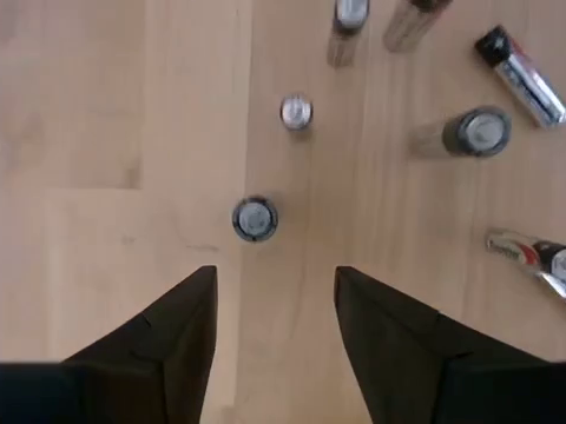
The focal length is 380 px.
Which side, left or right, should the arm veer to deliberately nudge the silver battery at x=401, y=40?
Answer: right
In pixel coordinates where y counts downward from the top row, which of the small silvery battery at x=472, y=136 or the silver battery at x=401, y=40 has the larger y value?
Answer: the small silvery battery
